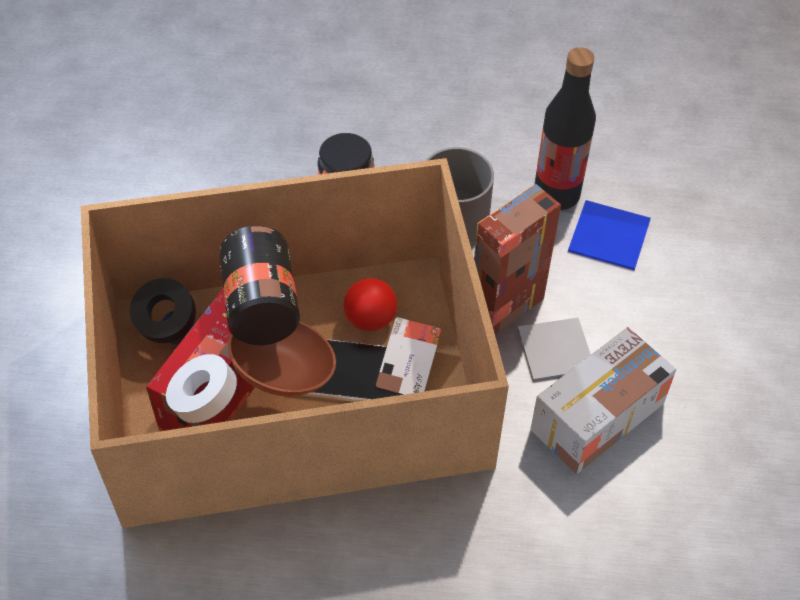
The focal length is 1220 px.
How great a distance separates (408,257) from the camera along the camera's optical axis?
1.475 metres

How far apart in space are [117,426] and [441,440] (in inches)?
13.51

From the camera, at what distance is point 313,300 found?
144.4 centimetres

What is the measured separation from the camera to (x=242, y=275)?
49.02 inches

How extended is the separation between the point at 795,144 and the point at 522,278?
48.2 cm

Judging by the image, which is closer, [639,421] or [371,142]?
[639,421]

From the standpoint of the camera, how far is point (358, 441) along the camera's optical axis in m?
1.217

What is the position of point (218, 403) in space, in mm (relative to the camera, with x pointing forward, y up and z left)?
(1210, -102, 180)

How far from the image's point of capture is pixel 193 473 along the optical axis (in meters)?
1.209

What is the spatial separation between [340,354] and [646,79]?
2.003 feet

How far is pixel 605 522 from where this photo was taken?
128.5 centimetres

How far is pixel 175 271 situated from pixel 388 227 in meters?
0.252

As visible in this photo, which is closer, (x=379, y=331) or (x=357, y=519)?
(x=357, y=519)

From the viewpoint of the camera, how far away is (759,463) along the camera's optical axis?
1.328 meters

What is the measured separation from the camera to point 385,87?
165.5cm

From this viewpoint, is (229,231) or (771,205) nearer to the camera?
(229,231)

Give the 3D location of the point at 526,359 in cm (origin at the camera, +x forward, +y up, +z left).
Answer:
(140.3, -6.8, -14.5)
